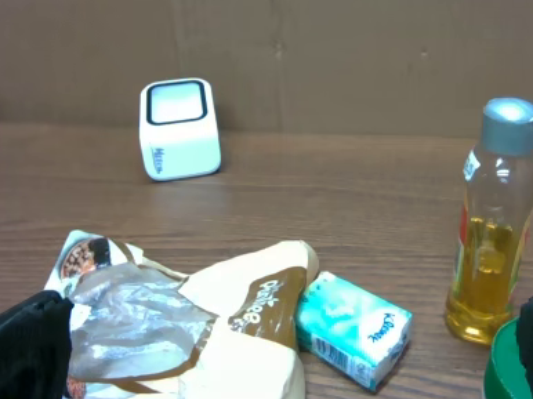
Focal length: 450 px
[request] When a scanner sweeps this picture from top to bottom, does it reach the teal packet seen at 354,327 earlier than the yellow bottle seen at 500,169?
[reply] no
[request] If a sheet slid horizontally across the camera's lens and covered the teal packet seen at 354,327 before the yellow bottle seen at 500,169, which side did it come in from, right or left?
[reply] left
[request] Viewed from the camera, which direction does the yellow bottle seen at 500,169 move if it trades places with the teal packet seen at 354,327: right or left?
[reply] left
